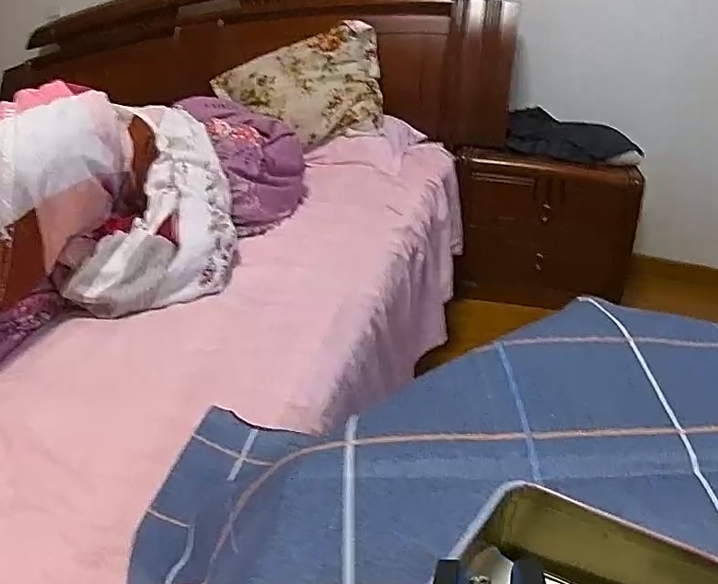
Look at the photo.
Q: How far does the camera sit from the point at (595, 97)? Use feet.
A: Around 6 feet
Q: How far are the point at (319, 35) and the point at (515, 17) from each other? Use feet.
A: Around 2 feet
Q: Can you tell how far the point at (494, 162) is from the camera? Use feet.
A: Around 5 feet
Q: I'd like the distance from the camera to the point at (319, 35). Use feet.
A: Around 5 feet
